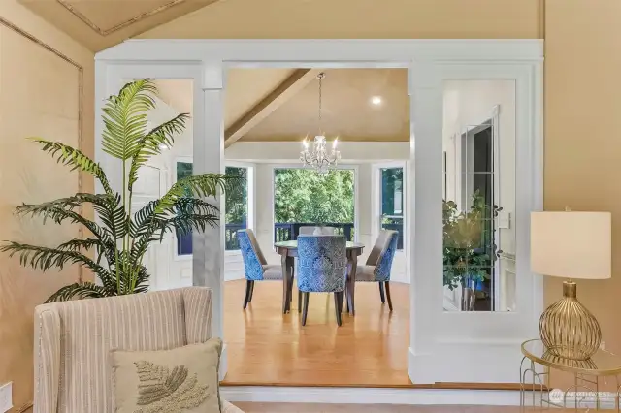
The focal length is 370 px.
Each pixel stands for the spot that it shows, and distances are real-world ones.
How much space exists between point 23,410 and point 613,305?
12.2ft

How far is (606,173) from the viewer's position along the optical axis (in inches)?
98.7

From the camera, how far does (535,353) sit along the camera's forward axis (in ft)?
8.21

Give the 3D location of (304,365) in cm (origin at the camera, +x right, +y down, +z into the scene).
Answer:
(-5, 123, 286)

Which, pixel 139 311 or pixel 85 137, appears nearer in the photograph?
pixel 139 311

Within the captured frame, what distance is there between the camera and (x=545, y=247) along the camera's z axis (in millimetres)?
1984

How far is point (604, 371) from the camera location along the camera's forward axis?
70.0 inches

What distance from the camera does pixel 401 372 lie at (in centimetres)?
272

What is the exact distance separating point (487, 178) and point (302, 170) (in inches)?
172

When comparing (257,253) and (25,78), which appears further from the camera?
(257,253)

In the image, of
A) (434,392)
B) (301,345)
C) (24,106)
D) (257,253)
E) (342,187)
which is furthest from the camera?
(342,187)

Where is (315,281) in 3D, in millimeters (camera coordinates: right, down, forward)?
(53, 751, 3695)

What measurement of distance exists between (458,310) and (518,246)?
626 mm

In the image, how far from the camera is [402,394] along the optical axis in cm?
255

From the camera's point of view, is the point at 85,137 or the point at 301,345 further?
the point at 301,345

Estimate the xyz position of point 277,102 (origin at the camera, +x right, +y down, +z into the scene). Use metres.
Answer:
(-0.48, -1.49, 5.27)

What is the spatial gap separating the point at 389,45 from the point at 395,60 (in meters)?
0.12

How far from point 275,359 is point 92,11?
108 inches

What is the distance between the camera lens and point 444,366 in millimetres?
2590

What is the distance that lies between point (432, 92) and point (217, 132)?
1.57 m

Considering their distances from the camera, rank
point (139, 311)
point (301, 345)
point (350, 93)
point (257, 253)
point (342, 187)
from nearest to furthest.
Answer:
point (139, 311)
point (301, 345)
point (257, 253)
point (350, 93)
point (342, 187)

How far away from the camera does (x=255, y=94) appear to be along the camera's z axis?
505 centimetres

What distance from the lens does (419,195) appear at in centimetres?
265
